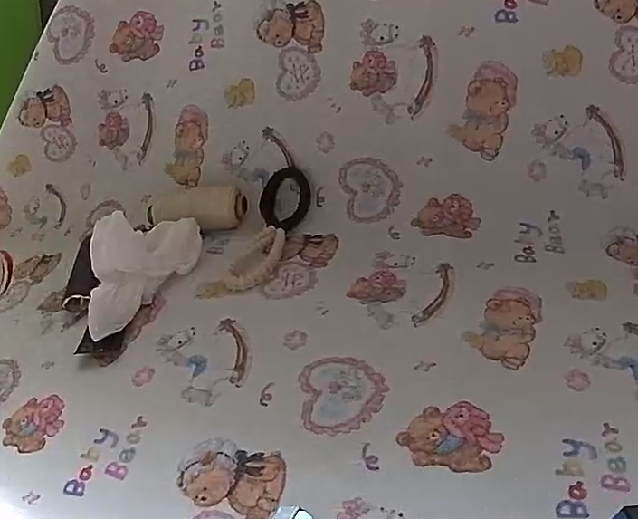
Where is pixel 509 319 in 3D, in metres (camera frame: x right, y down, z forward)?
(0.076, 0.023, 0.212)

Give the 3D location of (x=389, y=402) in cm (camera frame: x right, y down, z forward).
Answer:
(2.4, 4.9, 18.6)

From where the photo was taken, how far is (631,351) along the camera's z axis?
0.187m

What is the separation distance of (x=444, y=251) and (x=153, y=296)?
0.140m

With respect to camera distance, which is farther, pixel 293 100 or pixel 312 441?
pixel 293 100

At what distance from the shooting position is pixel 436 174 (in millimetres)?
276

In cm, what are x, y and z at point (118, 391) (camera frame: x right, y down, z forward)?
(-8.3, 4.9, 21.2)

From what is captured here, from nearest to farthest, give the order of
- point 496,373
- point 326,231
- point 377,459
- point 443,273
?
point 377,459 < point 496,373 < point 443,273 < point 326,231

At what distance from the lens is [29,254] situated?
0.324m

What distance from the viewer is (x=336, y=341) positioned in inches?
8.50

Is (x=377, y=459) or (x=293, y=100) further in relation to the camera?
(x=293, y=100)

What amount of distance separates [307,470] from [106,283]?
127 mm

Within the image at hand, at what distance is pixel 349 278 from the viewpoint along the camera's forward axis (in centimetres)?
24.9

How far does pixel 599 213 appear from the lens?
0.253 meters

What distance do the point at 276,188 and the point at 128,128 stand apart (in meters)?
0.111

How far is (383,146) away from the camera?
11.07 inches

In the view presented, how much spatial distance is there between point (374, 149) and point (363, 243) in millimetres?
51

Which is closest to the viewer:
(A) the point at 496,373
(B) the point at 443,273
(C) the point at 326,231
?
(A) the point at 496,373

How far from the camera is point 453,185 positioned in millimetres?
275

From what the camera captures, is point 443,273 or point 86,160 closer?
point 443,273

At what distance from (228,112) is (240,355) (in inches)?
5.88

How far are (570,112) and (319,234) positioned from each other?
138 mm

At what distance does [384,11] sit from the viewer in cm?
25.4
